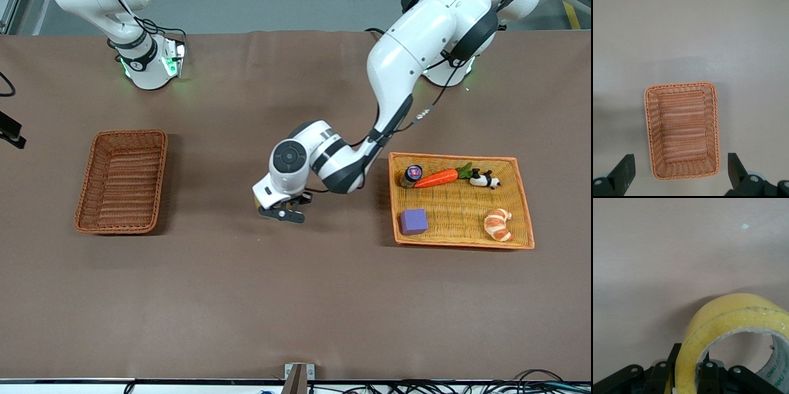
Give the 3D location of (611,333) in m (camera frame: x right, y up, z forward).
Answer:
(-0.093, -0.044, 0.193)

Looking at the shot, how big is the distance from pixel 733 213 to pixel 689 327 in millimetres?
127

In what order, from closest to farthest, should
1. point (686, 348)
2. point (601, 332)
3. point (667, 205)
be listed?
point (686, 348) → point (667, 205) → point (601, 332)

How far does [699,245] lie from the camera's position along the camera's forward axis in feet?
0.571

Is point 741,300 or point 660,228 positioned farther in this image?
point 660,228

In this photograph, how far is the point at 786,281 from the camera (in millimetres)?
182

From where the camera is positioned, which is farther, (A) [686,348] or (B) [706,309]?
(B) [706,309]

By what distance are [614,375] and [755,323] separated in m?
0.098

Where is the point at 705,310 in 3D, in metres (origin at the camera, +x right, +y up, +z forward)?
(0.013, -0.012, 0.141)

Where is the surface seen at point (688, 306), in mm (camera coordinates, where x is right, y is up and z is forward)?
(-3, -12, 187)

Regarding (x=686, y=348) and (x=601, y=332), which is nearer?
(x=686, y=348)

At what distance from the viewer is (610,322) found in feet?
0.625

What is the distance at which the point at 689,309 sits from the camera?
18.8 cm

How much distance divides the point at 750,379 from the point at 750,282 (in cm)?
11.2

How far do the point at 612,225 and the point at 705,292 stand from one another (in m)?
0.119

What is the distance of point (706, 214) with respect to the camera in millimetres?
168

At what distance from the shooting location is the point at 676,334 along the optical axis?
0.193m

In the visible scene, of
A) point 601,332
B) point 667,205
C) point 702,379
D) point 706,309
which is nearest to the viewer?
point 702,379

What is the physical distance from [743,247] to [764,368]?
13.4cm

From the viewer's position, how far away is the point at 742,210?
167 mm

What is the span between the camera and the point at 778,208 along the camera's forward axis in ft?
0.546

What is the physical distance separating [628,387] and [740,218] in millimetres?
181

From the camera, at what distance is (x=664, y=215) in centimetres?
16.8
